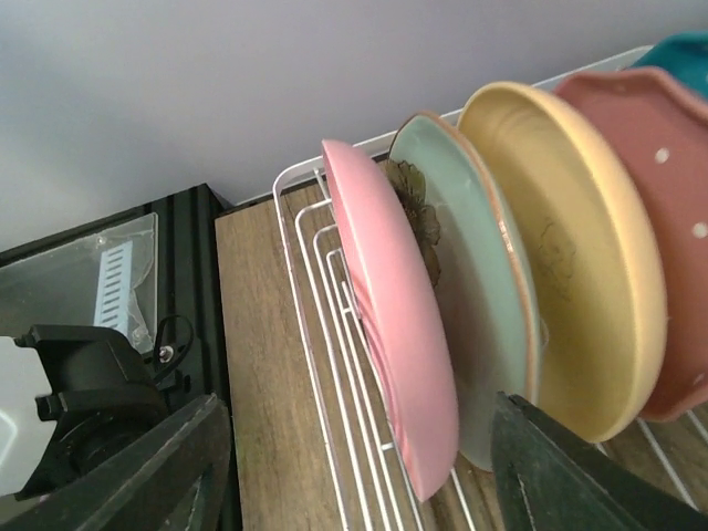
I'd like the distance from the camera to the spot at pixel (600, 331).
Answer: 20.9 cm
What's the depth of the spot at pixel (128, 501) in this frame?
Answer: 6.0 cm
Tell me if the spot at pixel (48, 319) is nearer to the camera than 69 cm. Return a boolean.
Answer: true
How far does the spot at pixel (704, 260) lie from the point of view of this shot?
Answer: 19.6 cm
